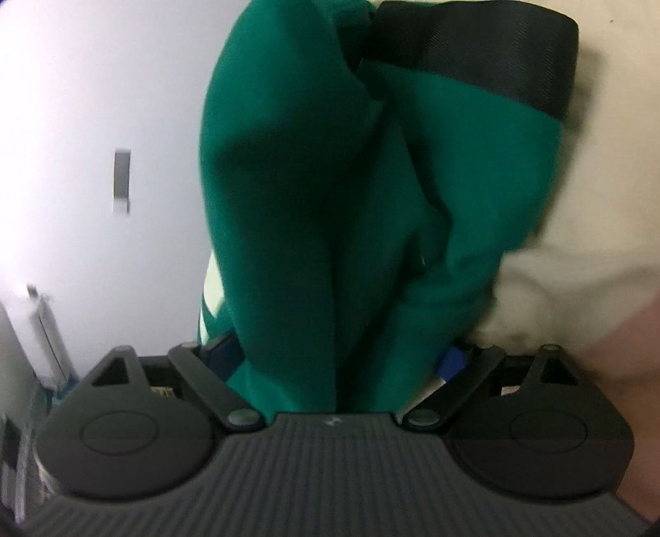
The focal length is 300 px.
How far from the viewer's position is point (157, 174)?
1.315 metres

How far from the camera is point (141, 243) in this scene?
1.443 metres

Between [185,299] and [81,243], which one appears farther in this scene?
[185,299]

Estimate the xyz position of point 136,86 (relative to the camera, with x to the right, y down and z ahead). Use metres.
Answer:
(-0.947, -0.814, 1.064)

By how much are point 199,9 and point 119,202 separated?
3.444ft

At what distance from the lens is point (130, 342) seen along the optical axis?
1.695 metres

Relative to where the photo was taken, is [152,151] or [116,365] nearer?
[116,365]

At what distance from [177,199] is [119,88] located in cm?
67.2

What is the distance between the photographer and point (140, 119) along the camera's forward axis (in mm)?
1152

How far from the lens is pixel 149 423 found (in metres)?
0.048

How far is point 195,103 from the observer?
1.227m

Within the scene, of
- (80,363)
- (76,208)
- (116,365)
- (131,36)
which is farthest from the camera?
(80,363)

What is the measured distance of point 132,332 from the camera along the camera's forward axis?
1669 millimetres

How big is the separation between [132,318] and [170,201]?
0.834m

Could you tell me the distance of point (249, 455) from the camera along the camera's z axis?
0.046m

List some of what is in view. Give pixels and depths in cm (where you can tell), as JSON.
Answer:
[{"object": "grey wall fitting", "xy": [122, 181], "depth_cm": 125.1}, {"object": "black ribbed band", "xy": [474, 54]}]

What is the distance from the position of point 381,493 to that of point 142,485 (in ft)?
0.129

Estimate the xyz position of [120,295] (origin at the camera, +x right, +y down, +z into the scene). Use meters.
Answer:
(-1.299, 0.224, 1.521)
